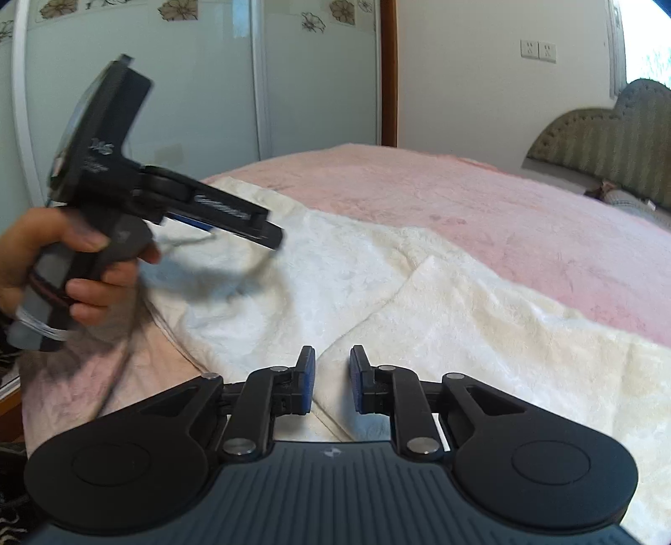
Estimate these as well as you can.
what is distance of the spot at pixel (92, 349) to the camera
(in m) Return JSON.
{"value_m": 0.212}
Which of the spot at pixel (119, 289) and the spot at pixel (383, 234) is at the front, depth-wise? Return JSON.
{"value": "spot at pixel (119, 289)"}
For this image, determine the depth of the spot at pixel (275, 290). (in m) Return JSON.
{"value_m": 0.230}
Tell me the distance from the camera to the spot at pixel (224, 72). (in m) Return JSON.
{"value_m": 0.823}
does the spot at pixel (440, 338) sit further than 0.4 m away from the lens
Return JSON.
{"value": false}
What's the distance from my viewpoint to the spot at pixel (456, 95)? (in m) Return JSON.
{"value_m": 1.342}
